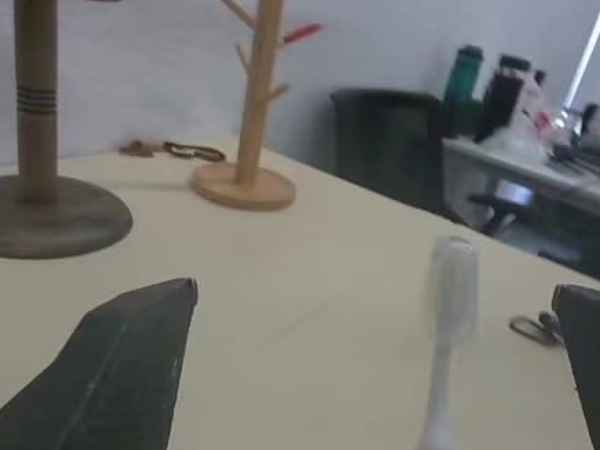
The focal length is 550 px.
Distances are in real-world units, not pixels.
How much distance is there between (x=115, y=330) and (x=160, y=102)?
0.697 metres

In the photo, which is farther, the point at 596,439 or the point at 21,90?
the point at 21,90

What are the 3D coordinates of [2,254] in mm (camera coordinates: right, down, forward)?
(-228, 23, 431)

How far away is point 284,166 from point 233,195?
17.0cm

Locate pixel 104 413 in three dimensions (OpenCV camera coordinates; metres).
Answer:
(-0.023, 0.022, 0.065)

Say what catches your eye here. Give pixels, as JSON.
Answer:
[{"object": "toothbrush", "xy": [437, 389]}]

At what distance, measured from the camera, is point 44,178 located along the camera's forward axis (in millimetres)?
502

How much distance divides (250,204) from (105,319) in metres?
0.548

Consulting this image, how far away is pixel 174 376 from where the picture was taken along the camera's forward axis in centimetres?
8.9

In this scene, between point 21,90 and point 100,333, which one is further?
point 21,90

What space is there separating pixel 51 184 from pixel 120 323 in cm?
47.9

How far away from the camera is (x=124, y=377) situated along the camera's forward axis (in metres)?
0.070

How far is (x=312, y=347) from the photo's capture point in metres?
0.396

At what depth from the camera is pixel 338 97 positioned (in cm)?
102.3

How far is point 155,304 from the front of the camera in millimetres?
83

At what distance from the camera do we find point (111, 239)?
481mm

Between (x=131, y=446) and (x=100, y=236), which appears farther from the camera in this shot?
(x=100, y=236)

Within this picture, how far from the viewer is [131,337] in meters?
0.074
